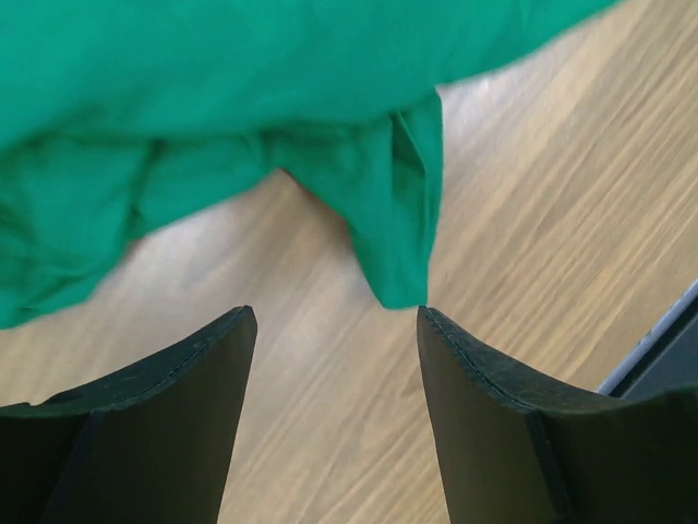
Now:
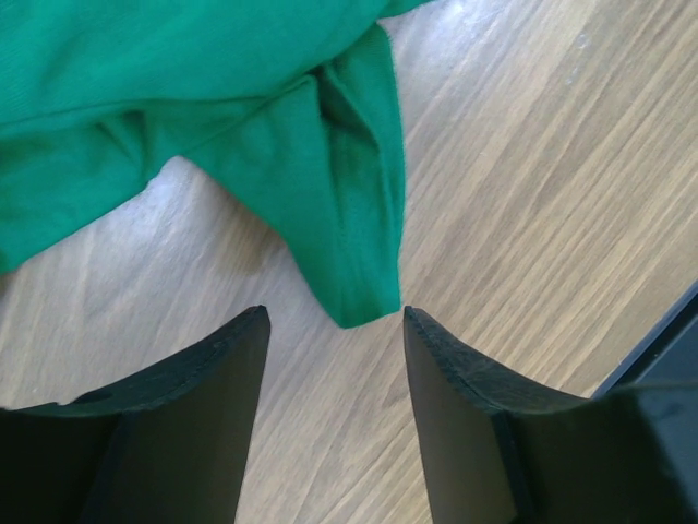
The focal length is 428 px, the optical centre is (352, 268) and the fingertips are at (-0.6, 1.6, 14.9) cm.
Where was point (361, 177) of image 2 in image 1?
[409, 196]
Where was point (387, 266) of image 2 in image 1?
[420, 268]
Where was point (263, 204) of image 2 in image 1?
[341, 204]
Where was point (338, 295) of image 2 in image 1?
[384, 283]
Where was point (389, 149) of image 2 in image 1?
[432, 176]
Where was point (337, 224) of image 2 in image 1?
[391, 226]
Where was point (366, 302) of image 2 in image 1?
[403, 293]
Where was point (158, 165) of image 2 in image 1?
[270, 169]
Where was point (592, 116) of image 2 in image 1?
[580, 171]
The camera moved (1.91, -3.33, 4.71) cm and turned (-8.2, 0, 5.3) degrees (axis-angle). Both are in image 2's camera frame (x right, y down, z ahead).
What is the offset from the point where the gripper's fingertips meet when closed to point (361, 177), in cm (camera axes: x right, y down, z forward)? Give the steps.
Match in image 1: (409, 196)
Lens distortion: small
Corrected for the turn = (409, 196) rotated by (8.2, 0, -5.3) degrees = (401, 126)
Disparity in y = 126 − 177 = -51 px
Pixels from centre = 126 − 268 = -142 px
Depth = (focal length × move down − pixels from centre × move ahead) ÷ disparity = (428 × (-3.33) − (-142) × 4.71) ÷ (-51) = (-1425.24 − (-668.82)) ÷ (-51) = -756.42 ÷ (-51) = 14.8 cm
Right of the camera = (x − centre x) × depth ÷ focal length = (361 − 352) × 14.8 ÷ 428 = 0.3 cm
Down from the camera = (y − centre y) × depth ÷ focal length = (177 − 268) × 14.8 ÷ 428 = -3.1 cm
Offset = (right, down, depth) − fingertips = (0.3, -3.1, 14.8) − (-0.6, 1.6, 14.9) = (0.9, -4.7, -0.1) cm
Between the fingers? no
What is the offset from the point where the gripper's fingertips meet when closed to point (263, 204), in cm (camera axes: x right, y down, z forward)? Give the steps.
Match in image 1: (341, 204)
Lens distortion: small
Corrected for the turn = (341, 204) rotated by (8.2, 0, -5.3) degrees = (332, 141)
Disparity in x = 332 − 263 = 69 px
Pixels from centre = 332 − 352 = -20 px
Depth = (focal length × move right − pixels from centre × move ahead) ÷ disparity = (428 × 1.91 − (-20) × 4.71) ÷ 69 = (817.48 − (-94.2)) ÷ 69 = 911.68 ÷ 69 = 13.2 cm
Right of the camera = (x − centre x) × depth ÷ focal length = (263 − 352) × 13.2 ÷ 428 = -2.7 cm
Down from the camera = (y − centre y) × depth ÷ focal length = (204 − 268) × 13.2 ÷ 428 = -2.0 cm
Offset = (right, down, depth) − fingertips = (-2.7, -2.0, 13.2) − (-0.6, 1.6, 14.9) = (-2.1, -3.6, -1.7) cm
Between the fingers? no
